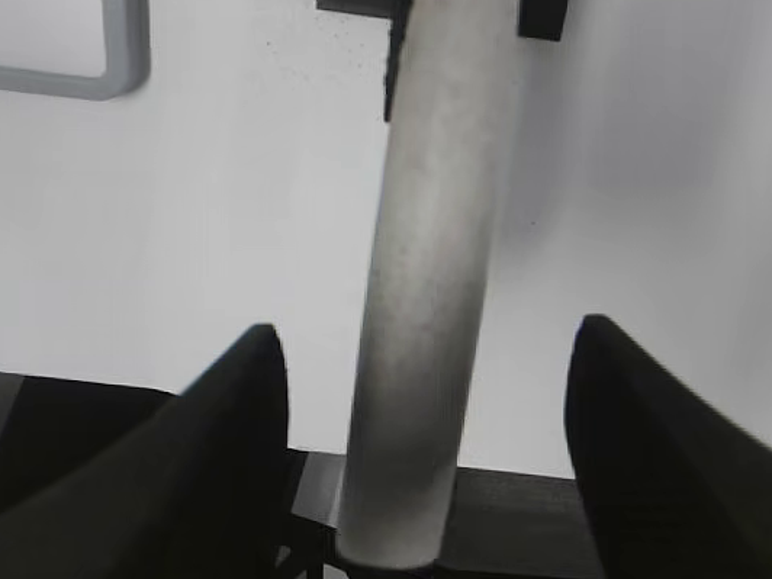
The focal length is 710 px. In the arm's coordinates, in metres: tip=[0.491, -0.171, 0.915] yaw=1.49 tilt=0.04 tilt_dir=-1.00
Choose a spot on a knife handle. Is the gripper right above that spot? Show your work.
Knife handle: at (434, 241)
Spot straight below the gripper: (430, 379)
Offset right in the picture ≈ 0.001 m
Offset up in the picture ≈ 0.029 m
Picture right, in the arm's axes = (cos(yaw), sin(yaw)) = (cos(1.49), sin(1.49)) = (0.081, 0.997)
Picture up, in the arm's axes = (-sin(yaw), cos(yaw)) = (-0.997, 0.081)
Move = offset right × picture right + offset up × picture up = 0.001 × (0.081, 0.997) + 0.029 × (-0.997, 0.081) = (-0.029, 0.003) m
Target = tip + move = (0.491, -0.171) + (-0.029, 0.003) = (0.462, -0.168) m
Length of the move = √((-0.029)² + 0.003²) = 0.029 m
Lined up (within 0.02 m)? 0.029 ≥ 0.02, so no
